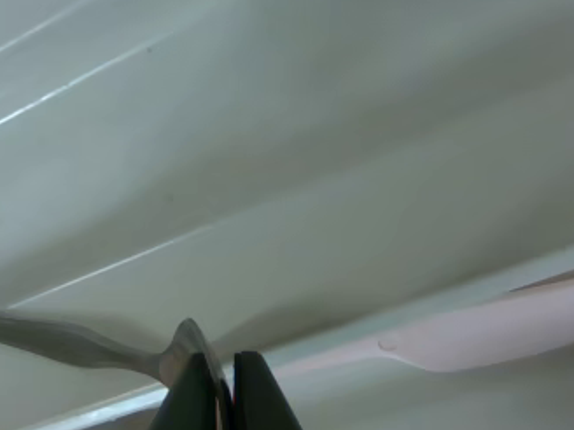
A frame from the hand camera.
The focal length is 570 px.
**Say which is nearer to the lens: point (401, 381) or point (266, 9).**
point (266, 9)

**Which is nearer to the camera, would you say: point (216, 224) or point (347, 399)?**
point (216, 224)

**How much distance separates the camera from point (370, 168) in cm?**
14.5

